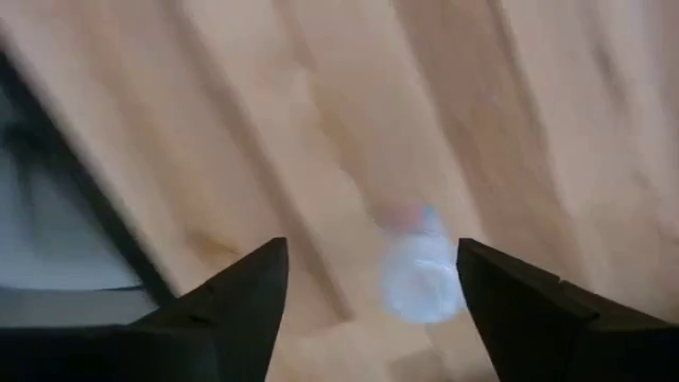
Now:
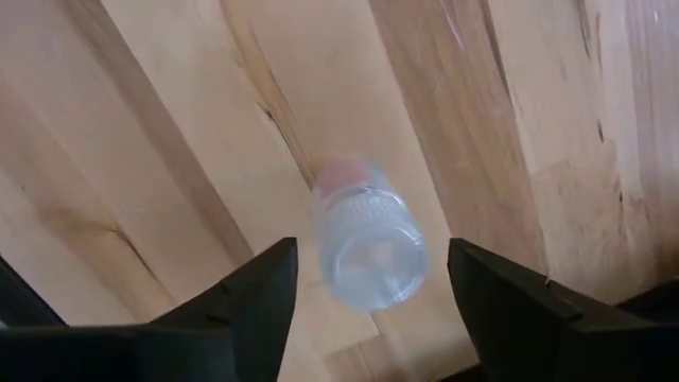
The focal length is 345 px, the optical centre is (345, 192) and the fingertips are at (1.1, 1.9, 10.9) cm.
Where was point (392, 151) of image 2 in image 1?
[444, 197]
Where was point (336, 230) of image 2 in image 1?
[398, 263]
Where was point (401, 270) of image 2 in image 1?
[446, 291]
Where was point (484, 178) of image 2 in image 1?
[526, 218]
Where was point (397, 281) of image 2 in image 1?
[442, 300]
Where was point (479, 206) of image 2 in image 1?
[522, 241]
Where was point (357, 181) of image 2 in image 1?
[415, 222]
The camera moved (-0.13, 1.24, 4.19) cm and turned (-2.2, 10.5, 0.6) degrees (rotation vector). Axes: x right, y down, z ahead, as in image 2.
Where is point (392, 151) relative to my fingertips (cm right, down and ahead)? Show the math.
Same point in image 1: (444, 197)
Lens distortion: small
Corrected for the turn = (444, 197) rotated by (2.2, -10.5, -0.6) degrees = (378, 183)
Disparity in y = 183 - 151 = 32 px
Pixels from centre = 183 - 192 = -9 px
Depth = (focal length * move down - pixels from centre * move ahead) / disparity = (345 * 1.24 - (-9) * 4.19) / 32 = (427.8 - (-37.71)) / 32 = 465.51 / 32 = 14.5 cm
Right of the camera = (x - centre x) * depth / focal length = (392 - 345) * 14.5 / 345 = 2.0 cm
Down from the camera = (y - centre y) * depth / focal length = (151 - 192) * 14.5 / 345 = -1.7 cm
Offset = (right, down, depth) - fingertips = (2.0, -1.7, 14.5) - (1.1, 1.9, 10.9) = (0.9, -3.6, 3.6) cm
Would the fingertips close on that exact spot? no
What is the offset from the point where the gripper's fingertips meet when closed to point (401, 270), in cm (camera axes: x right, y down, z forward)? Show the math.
Same point in image 1: (446, 291)
Lens distortion: small
Corrected for the turn = (446, 291) rotated by (2.2, -10.5, -0.6) degrees = (380, 273)
Disparity in x = 380 - 401 = -21 px
Pixels from centre = 380 - 345 = 35 px
Depth = (focal length * move right - pixels from centre * move ahead) / disparity = (345 * (-0.13) - 35 * 4.19) / (-21) = (-44.85 - 146.65) / (-21) = -191.5 / (-21) = 9.1 cm
Right of the camera = (x - centre x) * depth / focal length = (401 - 345) * 9.1 / 345 = 1.5 cm
Down from the camera = (y - centre y) * depth / focal length = (270 - 192) * 9.1 / 345 = 2.1 cm
Offset = (right, down, depth) - fingertips = (1.5, 2.1, 9.1) - (1.1, 1.9, 10.9) = (0.4, 0.2, -1.8) cm
Would the fingertips close on that exact spot? yes
